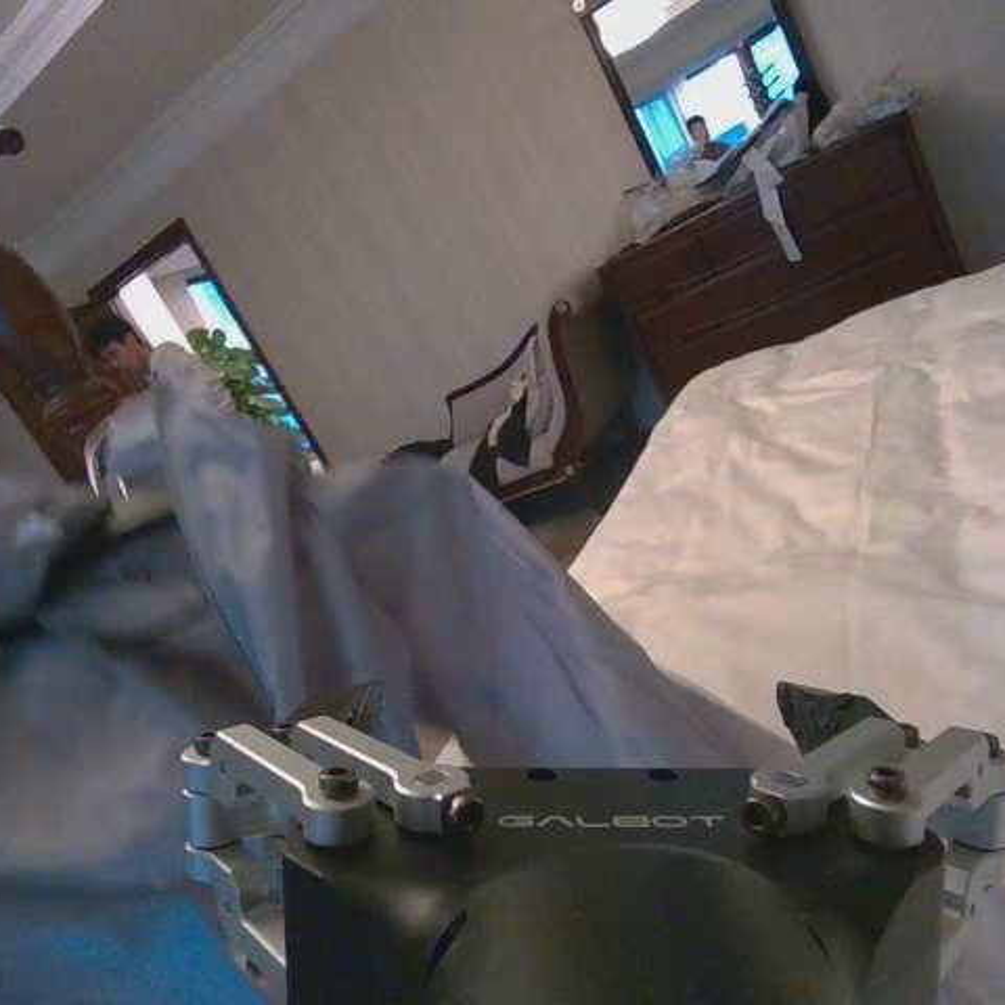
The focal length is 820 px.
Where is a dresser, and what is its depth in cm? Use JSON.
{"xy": [704, 294], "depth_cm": 307.9}
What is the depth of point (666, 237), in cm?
303.7
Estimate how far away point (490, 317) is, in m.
3.978
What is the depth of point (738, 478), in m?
1.096
